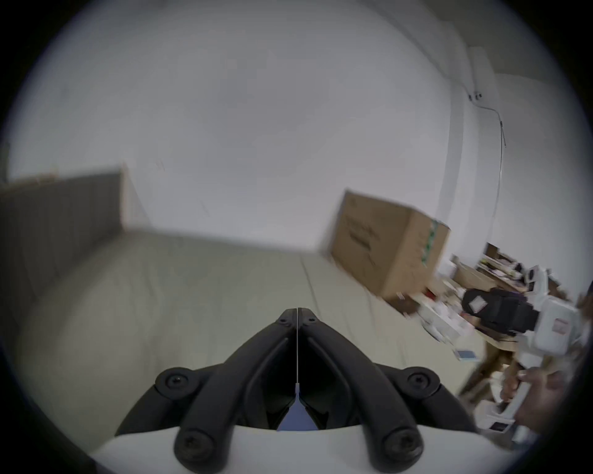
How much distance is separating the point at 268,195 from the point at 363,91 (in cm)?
113.6

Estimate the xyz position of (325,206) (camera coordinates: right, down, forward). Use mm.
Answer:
(201, -221, 1231)

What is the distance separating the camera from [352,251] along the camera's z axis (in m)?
1.126

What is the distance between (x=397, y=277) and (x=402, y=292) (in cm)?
14.0

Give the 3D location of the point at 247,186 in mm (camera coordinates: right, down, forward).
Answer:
(-304, -316, 1021)

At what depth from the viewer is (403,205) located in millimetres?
781

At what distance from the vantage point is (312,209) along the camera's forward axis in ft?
3.960

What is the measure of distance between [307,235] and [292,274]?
0.375 m

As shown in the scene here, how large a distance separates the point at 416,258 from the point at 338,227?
2.105 ft

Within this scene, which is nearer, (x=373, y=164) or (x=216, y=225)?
(x=216, y=225)

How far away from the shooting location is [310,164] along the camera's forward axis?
3.606ft

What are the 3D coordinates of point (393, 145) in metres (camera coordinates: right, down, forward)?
(0.836, -0.799, 1.237)

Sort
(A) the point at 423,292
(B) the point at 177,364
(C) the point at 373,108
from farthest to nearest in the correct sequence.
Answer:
(C) the point at 373,108, (A) the point at 423,292, (B) the point at 177,364

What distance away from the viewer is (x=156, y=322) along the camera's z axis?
0.375 meters

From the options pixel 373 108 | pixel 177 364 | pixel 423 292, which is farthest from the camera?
pixel 373 108

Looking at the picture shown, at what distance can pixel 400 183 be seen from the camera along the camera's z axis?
1.382 metres

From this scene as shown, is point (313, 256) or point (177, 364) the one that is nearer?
point (177, 364)

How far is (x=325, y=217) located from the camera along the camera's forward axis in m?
1.258

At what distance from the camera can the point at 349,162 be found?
1180mm

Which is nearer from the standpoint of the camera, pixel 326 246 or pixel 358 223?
pixel 358 223

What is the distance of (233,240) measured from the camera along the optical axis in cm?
109.1

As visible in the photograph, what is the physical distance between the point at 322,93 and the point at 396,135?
749 millimetres

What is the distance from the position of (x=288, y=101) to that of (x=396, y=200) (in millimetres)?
1214
